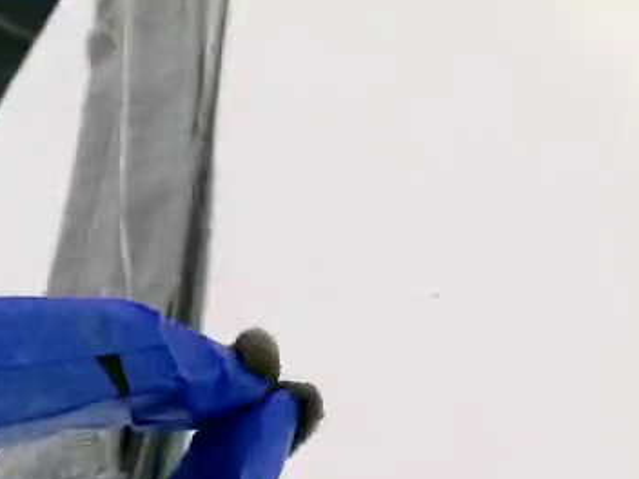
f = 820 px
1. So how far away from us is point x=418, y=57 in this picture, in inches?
Close to 7.9 in.
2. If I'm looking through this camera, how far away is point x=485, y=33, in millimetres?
188 mm, roughly.
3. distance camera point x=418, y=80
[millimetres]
The depth is 197 mm.
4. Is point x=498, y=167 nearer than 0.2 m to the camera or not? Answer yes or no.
Yes
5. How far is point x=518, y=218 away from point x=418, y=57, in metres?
Around 0.060 m, point to point.
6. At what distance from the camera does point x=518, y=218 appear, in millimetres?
159 mm.
